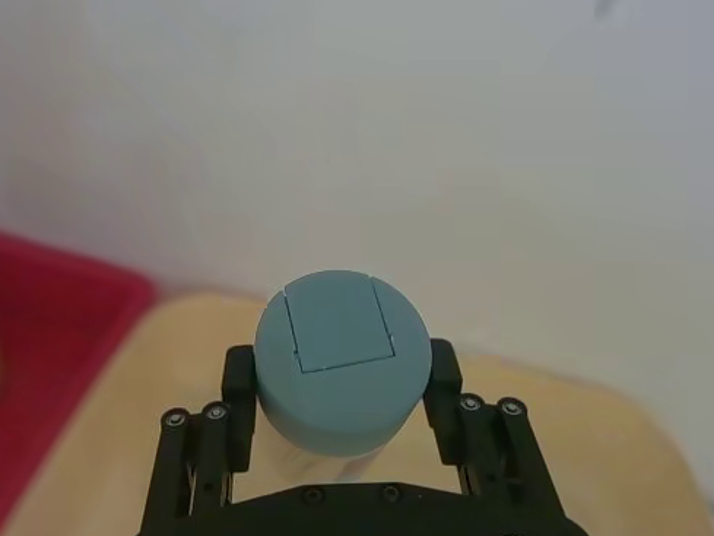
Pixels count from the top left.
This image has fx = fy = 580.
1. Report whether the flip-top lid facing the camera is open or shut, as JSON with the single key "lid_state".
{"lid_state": "shut"}
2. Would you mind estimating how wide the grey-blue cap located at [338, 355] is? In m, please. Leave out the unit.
0.049
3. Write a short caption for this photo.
Black gripper holding a round grey-blue cap
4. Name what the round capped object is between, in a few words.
The two black gripper fingers
